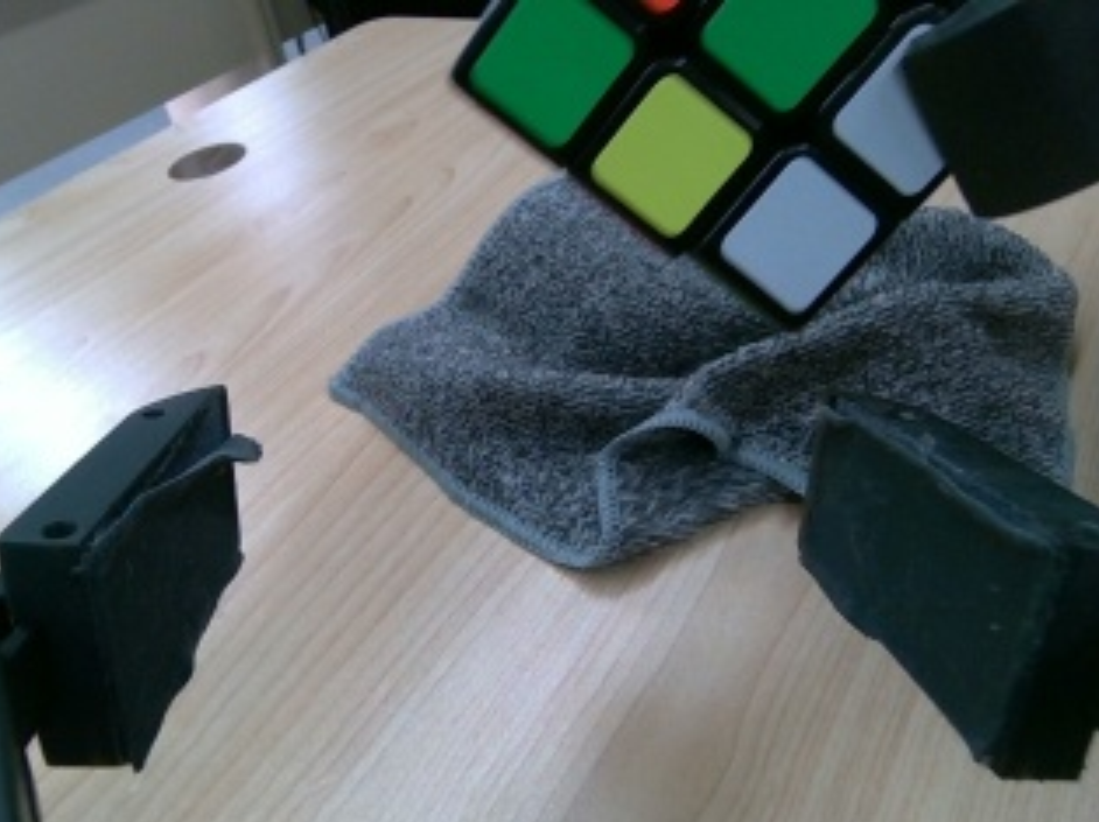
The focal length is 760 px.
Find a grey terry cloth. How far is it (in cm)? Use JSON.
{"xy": [589, 393], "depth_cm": 21.1}
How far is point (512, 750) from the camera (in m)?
0.166
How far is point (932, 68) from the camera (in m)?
0.083
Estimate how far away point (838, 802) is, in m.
0.147
